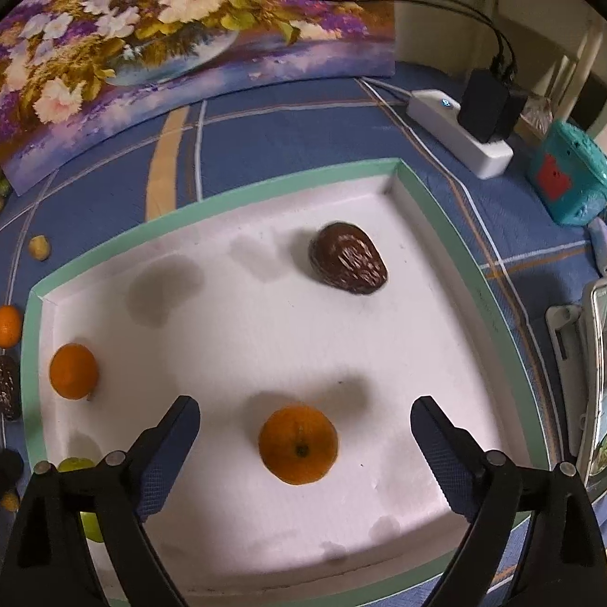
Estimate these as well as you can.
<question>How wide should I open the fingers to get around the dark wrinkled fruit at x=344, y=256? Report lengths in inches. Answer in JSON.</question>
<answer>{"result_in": 1.3}</answer>
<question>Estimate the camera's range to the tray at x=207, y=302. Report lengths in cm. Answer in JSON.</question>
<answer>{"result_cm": 16.2}</answer>
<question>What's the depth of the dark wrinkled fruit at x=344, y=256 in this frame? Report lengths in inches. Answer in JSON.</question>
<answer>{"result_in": 5.4}</answer>
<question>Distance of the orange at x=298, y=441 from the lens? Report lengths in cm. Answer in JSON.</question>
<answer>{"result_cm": 10.8}</answer>
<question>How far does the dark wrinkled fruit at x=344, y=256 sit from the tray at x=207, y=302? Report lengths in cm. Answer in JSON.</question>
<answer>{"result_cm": 8.3}</answer>
